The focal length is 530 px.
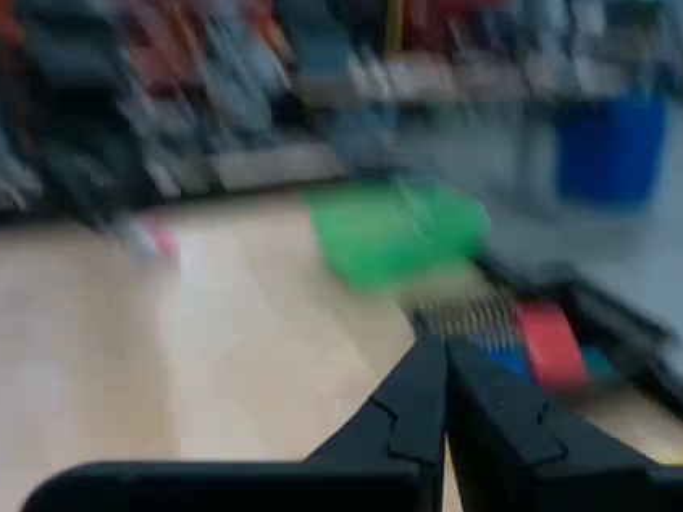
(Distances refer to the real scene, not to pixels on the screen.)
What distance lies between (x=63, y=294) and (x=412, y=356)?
48.5 centimetres

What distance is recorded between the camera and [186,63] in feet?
6.944

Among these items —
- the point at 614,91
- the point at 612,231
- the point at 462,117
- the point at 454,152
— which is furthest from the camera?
the point at 462,117

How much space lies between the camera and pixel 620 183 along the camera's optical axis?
294.4 centimetres

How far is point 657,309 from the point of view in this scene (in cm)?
200.4

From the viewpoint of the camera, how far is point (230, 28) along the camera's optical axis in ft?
6.822

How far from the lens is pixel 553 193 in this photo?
329.7 cm

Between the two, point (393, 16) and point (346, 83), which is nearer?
point (346, 83)

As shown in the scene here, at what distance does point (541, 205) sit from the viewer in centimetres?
297.4

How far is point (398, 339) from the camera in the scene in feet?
1.394

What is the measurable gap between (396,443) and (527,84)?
282.6 centimetres

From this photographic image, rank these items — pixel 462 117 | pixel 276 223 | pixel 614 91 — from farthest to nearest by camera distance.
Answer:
pixel 462 117, pixel 614 91, pixel 276 223

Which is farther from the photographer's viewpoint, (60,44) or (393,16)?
(393,16)

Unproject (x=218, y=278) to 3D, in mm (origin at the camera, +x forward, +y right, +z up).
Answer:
(525, -119, -22)

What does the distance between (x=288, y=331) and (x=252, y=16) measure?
1.955 metres

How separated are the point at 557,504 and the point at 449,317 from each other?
33.4cm

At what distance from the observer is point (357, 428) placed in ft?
0.217

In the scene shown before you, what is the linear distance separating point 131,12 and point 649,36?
12.076ft

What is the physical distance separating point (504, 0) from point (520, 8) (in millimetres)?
143

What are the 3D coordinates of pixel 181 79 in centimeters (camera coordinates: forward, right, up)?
(213.7, -62.5, 69.4)

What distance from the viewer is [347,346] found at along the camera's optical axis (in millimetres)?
417

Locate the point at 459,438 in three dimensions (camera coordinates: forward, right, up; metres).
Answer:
(0.086, 0.020, -0.031)

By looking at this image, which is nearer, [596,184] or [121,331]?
[121,331]
